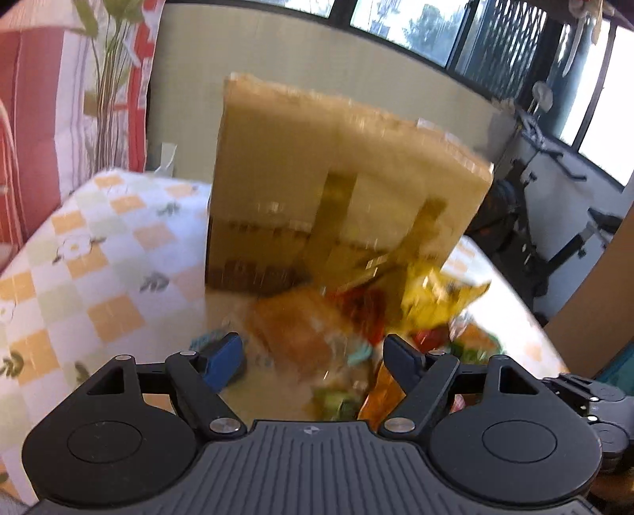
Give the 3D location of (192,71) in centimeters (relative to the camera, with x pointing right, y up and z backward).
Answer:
(-55.5, 91.1, -106.9)

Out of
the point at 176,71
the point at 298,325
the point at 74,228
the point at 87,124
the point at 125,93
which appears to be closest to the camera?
the point at 298,325

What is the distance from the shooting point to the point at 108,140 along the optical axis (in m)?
0.505

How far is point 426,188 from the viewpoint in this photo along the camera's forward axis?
279mm

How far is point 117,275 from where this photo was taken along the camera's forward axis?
11.84 inches

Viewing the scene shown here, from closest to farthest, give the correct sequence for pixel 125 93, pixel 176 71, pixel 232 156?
pixel 232 156 < pixel 125 93 < pixel 176 71

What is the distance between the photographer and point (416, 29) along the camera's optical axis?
1187 mm

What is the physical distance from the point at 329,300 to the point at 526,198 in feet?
5.257

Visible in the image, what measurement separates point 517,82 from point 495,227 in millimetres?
1192

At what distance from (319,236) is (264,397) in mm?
166

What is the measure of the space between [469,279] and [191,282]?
504 mm

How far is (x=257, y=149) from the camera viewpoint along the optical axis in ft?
0.763

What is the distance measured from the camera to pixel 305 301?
30.5 cm

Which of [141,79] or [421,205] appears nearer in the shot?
[421,205]

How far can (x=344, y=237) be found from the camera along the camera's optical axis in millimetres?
301

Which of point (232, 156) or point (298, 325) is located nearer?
point (232, 156)

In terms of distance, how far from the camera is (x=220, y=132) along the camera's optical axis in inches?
8.75

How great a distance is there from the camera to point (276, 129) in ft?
0.731

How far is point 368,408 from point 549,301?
1.488 metres

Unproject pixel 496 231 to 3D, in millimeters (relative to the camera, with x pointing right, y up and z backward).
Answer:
(1053, 211, -1451)

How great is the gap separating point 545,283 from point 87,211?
1743mm

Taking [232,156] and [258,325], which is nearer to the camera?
[232,156]

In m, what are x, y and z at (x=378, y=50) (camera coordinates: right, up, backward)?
(0.332, 1.086, -1.163)
